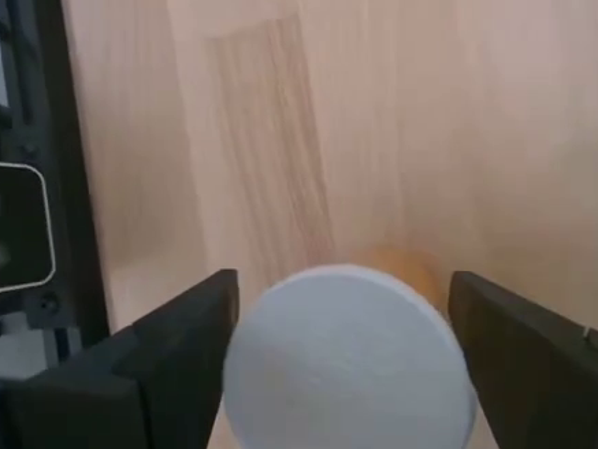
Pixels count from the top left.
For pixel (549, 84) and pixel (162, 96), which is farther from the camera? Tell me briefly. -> Pixel (162, 96), I'd say.
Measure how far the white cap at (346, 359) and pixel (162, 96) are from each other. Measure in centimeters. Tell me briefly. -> Looks like 12.2 cm.
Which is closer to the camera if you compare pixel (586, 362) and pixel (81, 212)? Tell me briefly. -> Pretty sure it's pixel (586, 362).
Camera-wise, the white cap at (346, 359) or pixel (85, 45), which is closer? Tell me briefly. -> The nearer one is the white cap at (346, 359).
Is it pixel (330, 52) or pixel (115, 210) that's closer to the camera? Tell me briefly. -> Pixel (330, 52), it seems.
